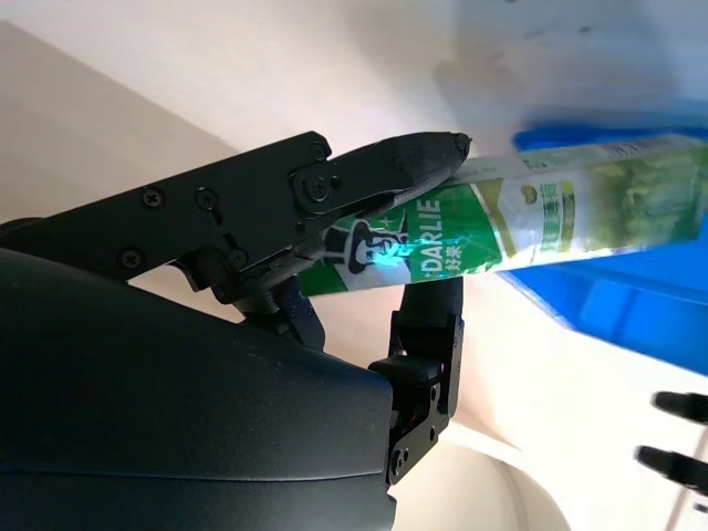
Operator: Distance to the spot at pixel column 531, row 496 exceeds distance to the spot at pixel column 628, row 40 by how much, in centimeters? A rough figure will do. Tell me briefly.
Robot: Around 59 centimeters deeper.
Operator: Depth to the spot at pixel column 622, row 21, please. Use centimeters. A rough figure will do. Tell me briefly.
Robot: Looks like 15 centimeters.
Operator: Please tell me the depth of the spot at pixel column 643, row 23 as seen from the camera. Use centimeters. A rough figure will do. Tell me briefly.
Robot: About 14 centimeters.
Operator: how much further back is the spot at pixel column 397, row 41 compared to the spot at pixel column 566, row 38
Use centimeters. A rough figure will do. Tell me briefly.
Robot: That's about 5 centimeters.
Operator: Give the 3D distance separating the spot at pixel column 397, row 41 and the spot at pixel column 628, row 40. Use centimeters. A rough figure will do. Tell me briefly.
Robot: Just about 10 centimeters.
